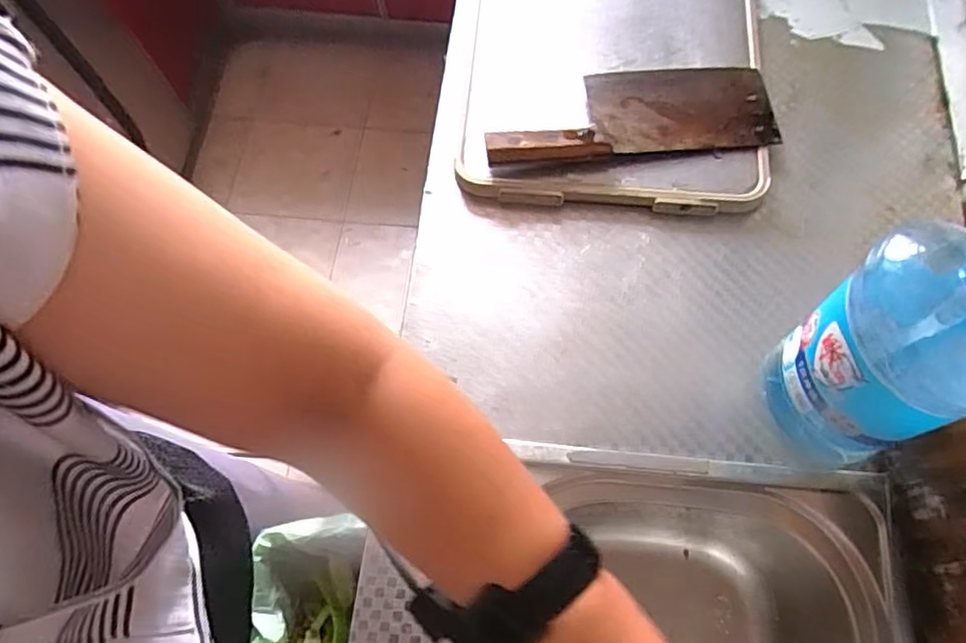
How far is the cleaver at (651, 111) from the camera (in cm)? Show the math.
Edges: (486, 133), (773, 109)
Actual span ≈ 28.6 cm
Span in the image = √((773 − 486)² + (133 − 109)²) = 288 px
Focal length ≈ 580 px
Depth = focal length × actual span / span in the image = 580 × 28.6 / 288 = 57.6 cm
